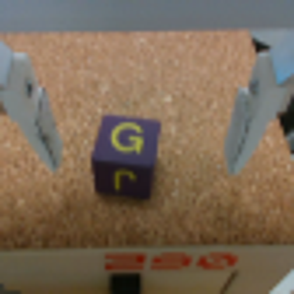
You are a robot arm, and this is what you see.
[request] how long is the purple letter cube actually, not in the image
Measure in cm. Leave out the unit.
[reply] 4.6
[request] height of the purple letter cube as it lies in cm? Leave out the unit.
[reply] 4.0
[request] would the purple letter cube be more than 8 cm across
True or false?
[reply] false
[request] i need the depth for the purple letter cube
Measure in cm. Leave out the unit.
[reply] 19.8
